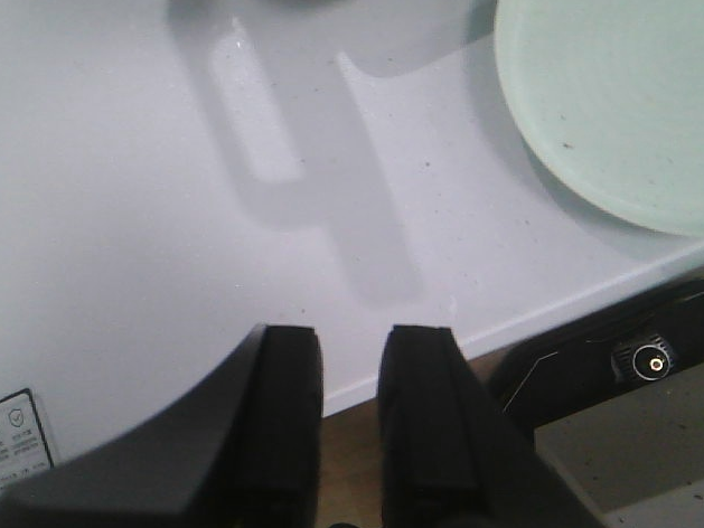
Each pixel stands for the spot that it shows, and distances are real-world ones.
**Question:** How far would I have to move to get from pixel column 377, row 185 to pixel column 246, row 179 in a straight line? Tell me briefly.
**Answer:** roughly 0.075 meters

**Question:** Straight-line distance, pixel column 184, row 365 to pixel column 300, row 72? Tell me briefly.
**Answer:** approx 0.177 meters

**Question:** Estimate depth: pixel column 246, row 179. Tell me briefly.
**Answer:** Around 0.309 meters.

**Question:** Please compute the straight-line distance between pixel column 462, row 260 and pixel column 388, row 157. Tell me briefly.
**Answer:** About 0.068 meters, straight-line.

